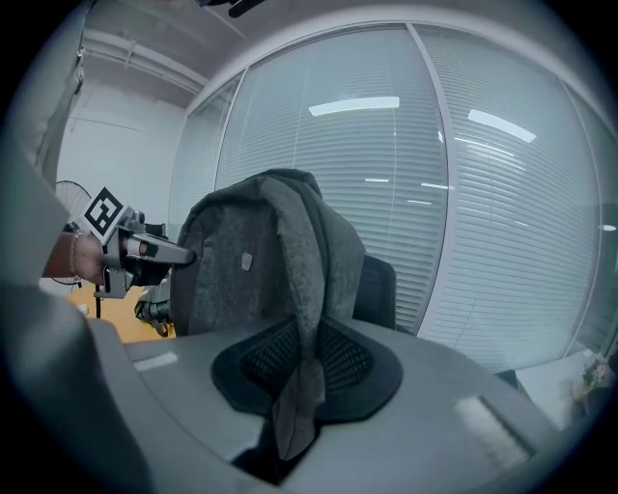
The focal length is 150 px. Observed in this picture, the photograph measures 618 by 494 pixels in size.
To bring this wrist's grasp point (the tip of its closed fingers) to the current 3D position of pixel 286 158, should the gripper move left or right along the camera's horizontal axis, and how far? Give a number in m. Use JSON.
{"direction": "left", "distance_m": 0.092}

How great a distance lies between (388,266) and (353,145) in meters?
0.418

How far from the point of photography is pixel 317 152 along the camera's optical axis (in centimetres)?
49.4

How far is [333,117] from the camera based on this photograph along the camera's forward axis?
452 mm

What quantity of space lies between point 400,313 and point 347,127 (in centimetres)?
66.7

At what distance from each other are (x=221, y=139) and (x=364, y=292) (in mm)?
1113

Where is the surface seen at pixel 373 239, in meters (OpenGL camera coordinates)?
(0.199, 0.014, -0.436)

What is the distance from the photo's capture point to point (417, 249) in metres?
0.375

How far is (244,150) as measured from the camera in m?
0.661

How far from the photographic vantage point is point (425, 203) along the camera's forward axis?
35.5 centimetres

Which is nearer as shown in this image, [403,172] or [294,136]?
[403,172]

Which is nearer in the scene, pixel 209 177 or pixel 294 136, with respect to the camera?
pixel 294 136

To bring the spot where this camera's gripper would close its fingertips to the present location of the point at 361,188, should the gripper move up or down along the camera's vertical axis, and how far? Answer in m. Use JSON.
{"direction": "up", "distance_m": 0.233}

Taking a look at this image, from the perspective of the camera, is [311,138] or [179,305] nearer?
[179,305]

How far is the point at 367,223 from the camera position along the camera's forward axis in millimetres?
440

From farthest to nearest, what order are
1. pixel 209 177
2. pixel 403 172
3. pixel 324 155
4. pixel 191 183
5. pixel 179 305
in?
pixel 191 183 > pixel 209 177 > pixel 324 155 > pixel 403 172 > pixel 179 305

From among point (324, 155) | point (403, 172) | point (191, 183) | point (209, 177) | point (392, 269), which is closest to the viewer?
point (392, 269)

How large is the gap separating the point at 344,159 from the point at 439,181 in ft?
1.030

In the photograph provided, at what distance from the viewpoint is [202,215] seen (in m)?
0.177

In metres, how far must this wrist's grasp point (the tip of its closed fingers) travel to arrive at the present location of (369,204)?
0.421

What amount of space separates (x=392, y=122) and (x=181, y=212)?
1.635m

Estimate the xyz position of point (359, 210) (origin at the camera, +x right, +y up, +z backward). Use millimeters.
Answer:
(160, 108, -449)

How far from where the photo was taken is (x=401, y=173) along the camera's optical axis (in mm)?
378

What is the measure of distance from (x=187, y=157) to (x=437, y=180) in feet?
5.865

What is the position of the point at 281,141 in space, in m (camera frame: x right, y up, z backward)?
(-0.126, 0.456, -0.560)

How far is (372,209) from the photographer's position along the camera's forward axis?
43.1 centimetres

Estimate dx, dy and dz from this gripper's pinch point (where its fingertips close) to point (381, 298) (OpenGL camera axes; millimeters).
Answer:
(157, -60, -168)
